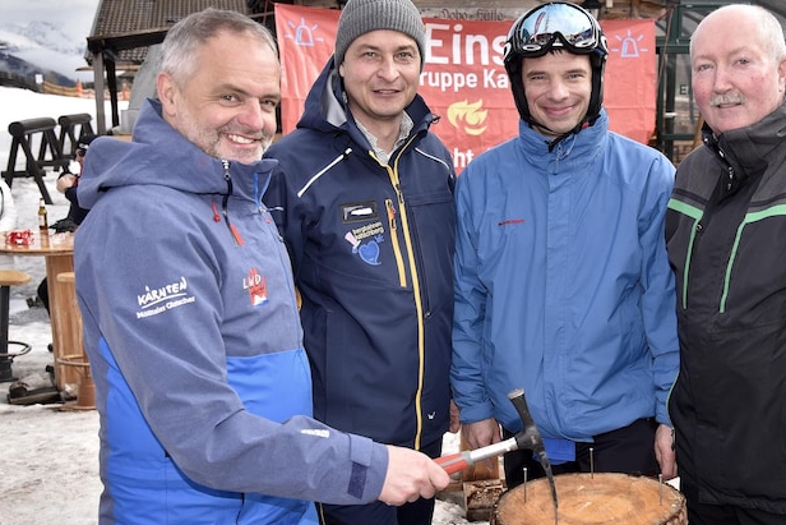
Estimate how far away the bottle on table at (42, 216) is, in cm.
776.2
